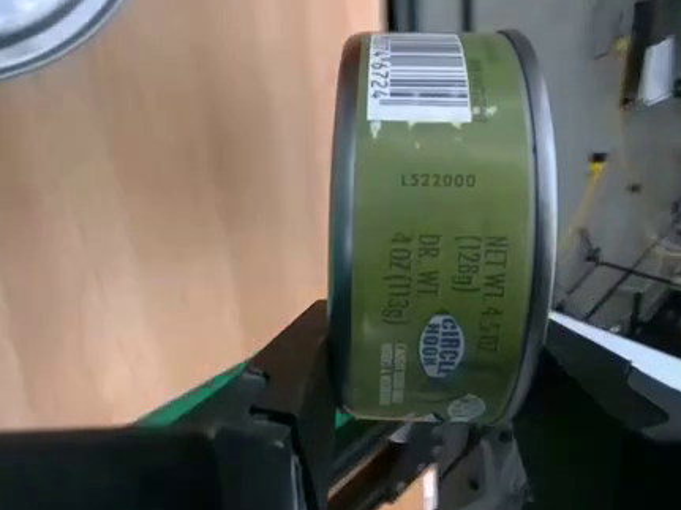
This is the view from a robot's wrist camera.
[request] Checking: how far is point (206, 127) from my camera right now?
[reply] Close to 0.161 m.
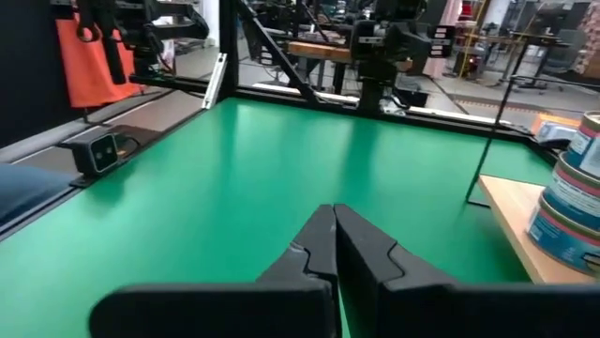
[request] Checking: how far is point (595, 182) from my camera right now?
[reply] Close to 0.247 m.
